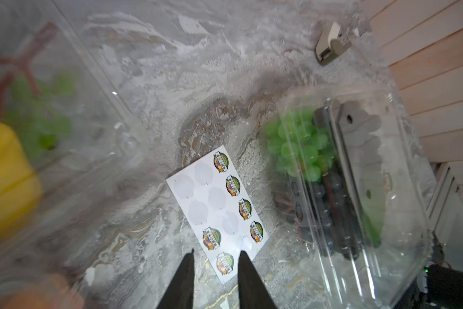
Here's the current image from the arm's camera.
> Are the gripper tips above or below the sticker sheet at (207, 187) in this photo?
below
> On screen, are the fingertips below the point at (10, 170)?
yes
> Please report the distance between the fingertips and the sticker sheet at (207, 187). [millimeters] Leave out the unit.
93
